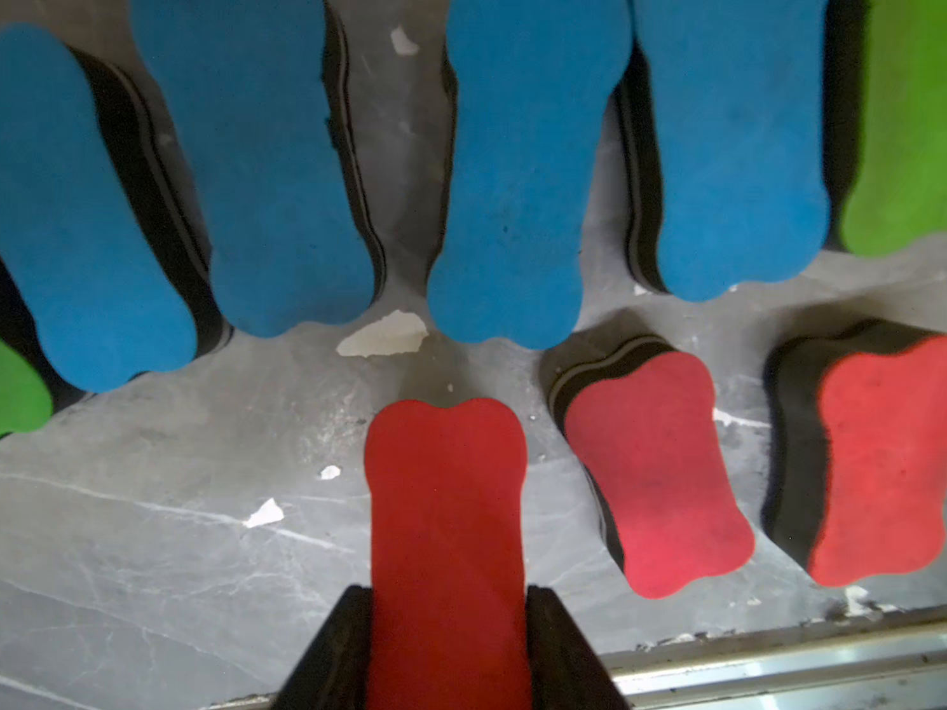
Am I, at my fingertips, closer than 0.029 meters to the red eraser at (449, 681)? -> yes
